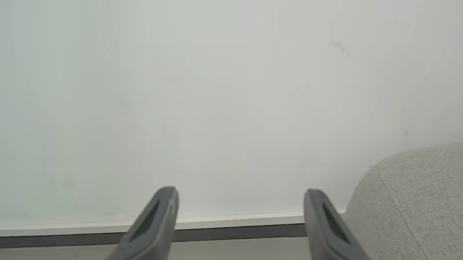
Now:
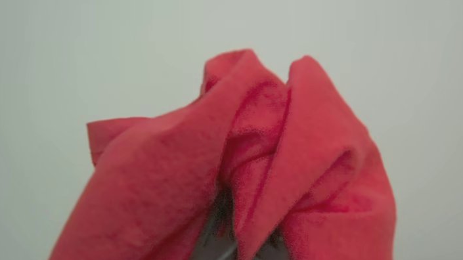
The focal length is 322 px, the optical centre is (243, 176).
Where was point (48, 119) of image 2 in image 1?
[162, 29]
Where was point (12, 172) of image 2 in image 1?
[144, 90]
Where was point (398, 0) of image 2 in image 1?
out of view
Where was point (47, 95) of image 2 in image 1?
[155, 5]
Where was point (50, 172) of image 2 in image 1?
[175, 82]
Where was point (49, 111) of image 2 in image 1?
[161, 21]
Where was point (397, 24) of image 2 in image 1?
out of view
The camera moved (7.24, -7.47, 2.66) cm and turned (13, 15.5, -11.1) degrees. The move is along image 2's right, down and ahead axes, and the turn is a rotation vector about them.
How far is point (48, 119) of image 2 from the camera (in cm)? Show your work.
Match in image 1: (162, 29)
Lens distortion: small
Without the rotation = (162, 29) rotated by (-13, -15.5, 11.1) degrees = (97, 80)
Parallax in x = 97 - 48 = 49 px
Pixels from centre = 97 - 243 = -146 px
Depth = (focal length · move right - pixels from centre · move ahead) / parallax = (322 · 7.24 - (-146) · 2.66) / 49 = (2331.28 - (-388.36)) / 49 = 2719.64 / 49 = 55.5 cm
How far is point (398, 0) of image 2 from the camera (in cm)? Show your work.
Match in image 1: out of view, so can't triangulate
Depth by eye ≈ 53.0 cm
